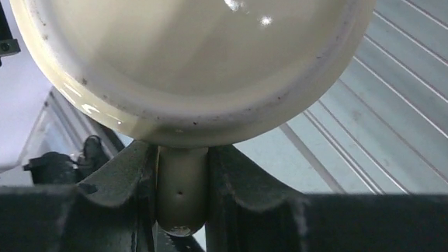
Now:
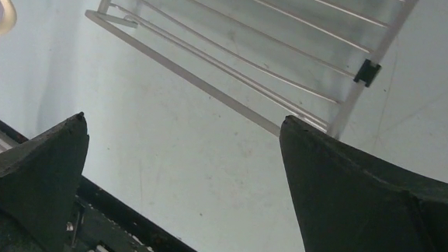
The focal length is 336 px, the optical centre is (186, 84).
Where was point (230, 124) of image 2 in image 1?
hidden
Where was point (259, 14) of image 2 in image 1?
[396, 107]
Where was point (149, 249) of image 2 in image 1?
out of view
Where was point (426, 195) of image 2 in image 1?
on the gripper
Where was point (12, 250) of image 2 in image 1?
on the gripper
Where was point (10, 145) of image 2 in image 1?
[90, 123]
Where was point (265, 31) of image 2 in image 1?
[397, 128]
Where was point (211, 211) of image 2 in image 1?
out of view
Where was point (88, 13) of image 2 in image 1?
hidden
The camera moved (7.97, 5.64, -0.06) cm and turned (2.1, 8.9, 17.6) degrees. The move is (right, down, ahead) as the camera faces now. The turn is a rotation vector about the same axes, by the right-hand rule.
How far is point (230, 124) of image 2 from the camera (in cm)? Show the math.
In image 1: hidden, so can't triangulate
Depth ≈ 39.2 cm
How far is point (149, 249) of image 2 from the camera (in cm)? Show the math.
In image 1: out of view, so can't triangulate
Depth ≈ 45.4 cm
